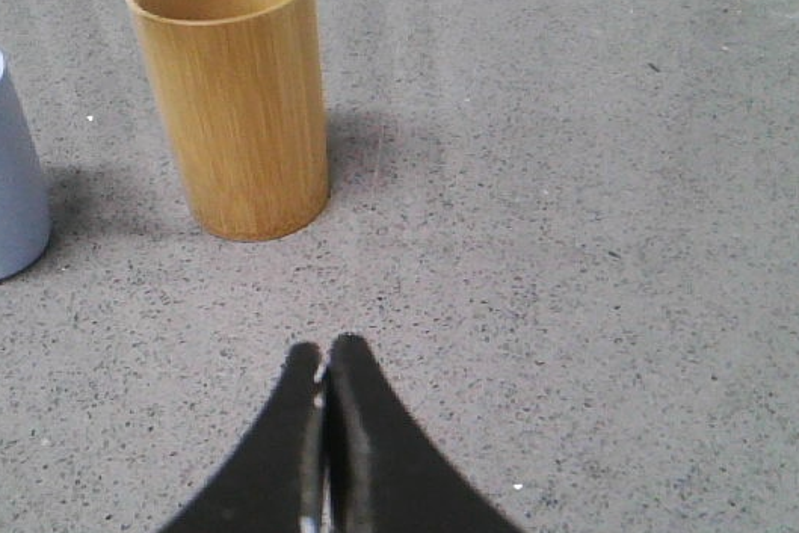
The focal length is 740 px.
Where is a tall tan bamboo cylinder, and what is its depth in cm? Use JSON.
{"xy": [262, 36], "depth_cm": 30.7}
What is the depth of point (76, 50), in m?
0.54
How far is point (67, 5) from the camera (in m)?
0.59
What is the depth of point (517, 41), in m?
0.52
